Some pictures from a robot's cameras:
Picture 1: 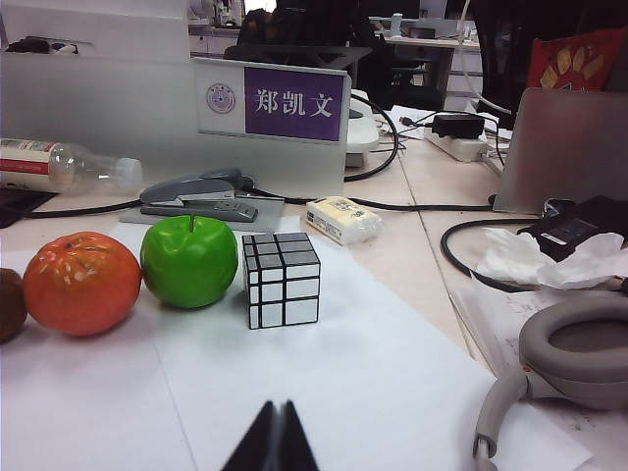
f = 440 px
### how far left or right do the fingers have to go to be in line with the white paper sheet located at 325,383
1.0 cm to the right

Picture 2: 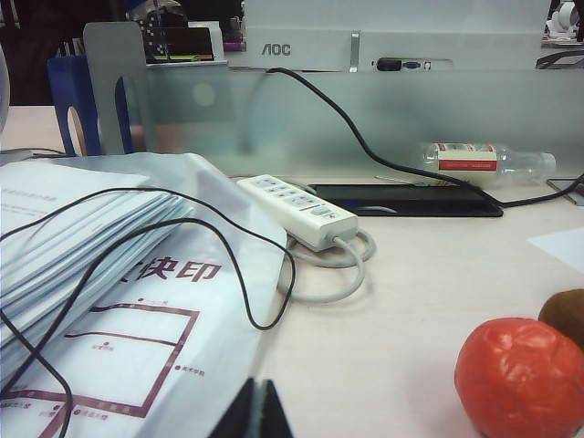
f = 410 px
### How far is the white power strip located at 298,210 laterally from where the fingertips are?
0.5 cm to the right

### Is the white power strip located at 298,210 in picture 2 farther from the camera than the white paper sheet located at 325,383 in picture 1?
yep

